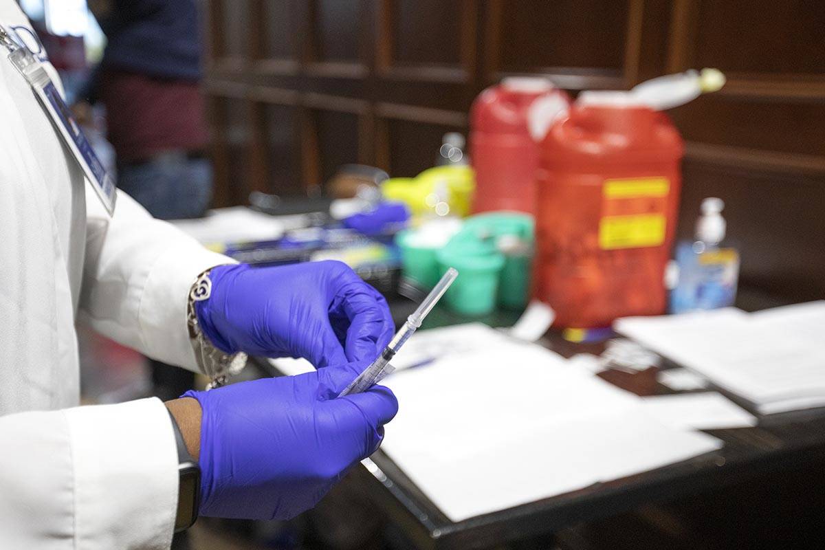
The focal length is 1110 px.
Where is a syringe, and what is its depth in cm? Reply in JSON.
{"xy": [399, 338], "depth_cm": 71.1}
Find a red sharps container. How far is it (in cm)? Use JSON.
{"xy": [606, 210], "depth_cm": 112.7}
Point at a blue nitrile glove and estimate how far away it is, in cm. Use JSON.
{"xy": [285, 441], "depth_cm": 68.7}
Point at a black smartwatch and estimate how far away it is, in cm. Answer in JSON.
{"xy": [185, 483], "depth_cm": 67.1}
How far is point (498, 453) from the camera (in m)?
0.850
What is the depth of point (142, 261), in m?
0.893
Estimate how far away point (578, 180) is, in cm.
112.5
